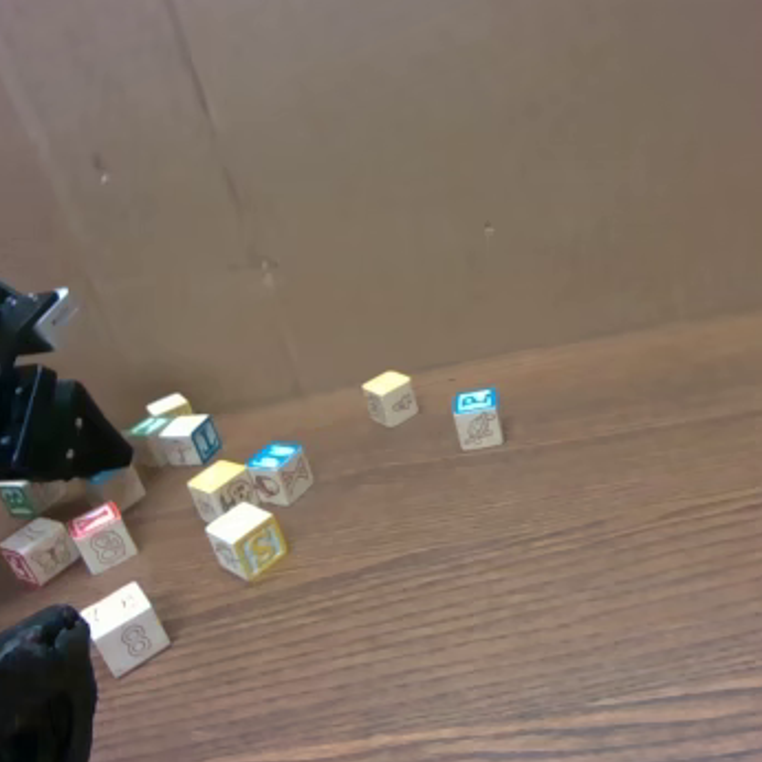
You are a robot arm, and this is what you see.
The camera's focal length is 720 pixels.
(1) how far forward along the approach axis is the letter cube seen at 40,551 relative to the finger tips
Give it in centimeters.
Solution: 29.0
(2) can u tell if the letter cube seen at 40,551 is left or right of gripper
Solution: left
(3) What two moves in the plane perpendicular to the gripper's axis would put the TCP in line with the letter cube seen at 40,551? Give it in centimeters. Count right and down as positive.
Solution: -27.2, 21.1
